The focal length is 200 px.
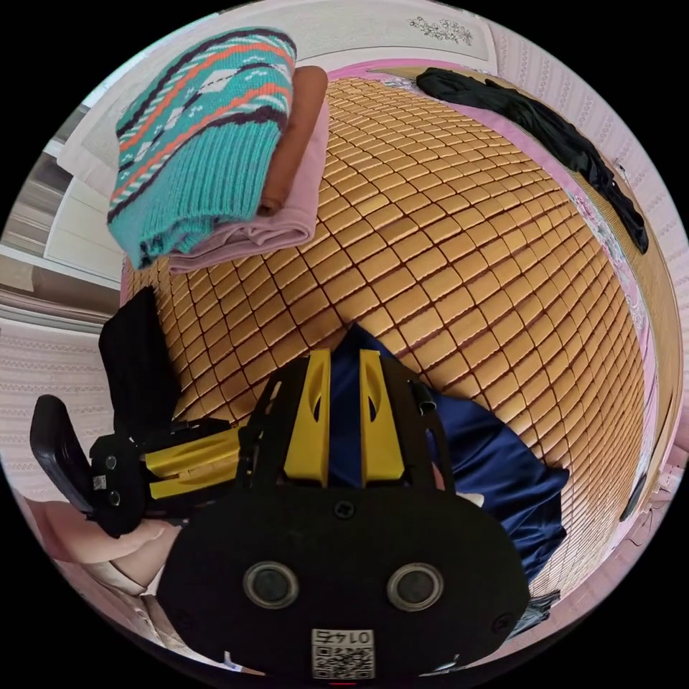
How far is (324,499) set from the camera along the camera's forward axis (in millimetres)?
45

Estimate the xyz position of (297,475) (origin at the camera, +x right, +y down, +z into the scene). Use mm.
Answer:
(-16, 41, 57)

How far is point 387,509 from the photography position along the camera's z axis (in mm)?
43

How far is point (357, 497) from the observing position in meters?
0.046

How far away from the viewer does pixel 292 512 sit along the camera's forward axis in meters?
0.042

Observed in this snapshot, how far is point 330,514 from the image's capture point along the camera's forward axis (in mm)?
42

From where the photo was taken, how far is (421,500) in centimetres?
4.4

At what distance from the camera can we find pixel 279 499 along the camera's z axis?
0.146 feet

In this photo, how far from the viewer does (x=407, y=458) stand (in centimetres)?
6.1

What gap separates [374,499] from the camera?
0.045 meters

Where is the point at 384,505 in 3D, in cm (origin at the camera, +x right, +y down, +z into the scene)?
(1.0, 4.1, 4.4)
